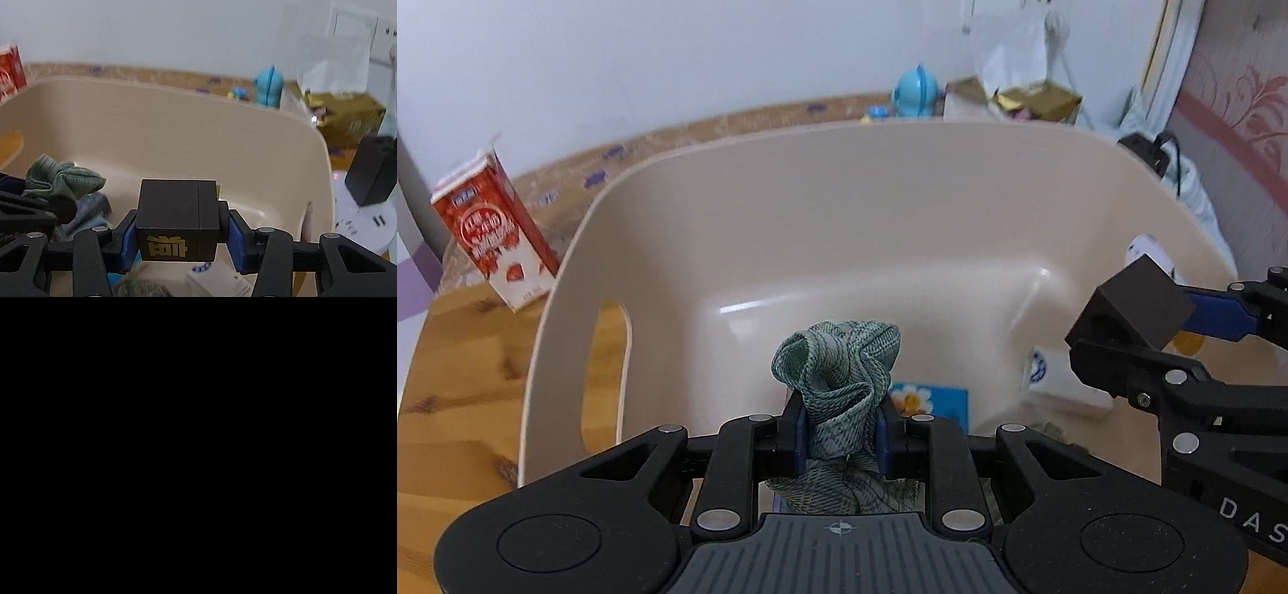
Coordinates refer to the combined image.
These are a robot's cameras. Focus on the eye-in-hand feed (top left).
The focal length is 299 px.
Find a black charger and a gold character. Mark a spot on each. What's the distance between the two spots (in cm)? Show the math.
Black charger: pixel (376, 169), depth ≈ 24.0 cm
Gold character: pixel (168, 247), depth ≈ 12.3 cm
Difference across the image ≈ 19.0 cm
Depth difference = 24.0 − 12.3 = 11.7 cm
Total distance = √(difference across the image² + depth difference²) = √(19.0² + 11.7²) = 22.3 cm
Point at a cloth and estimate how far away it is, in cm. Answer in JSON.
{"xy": [63, 177], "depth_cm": 20.9}
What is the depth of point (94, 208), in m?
0.276
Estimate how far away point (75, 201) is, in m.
0.214
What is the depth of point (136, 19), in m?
0.542
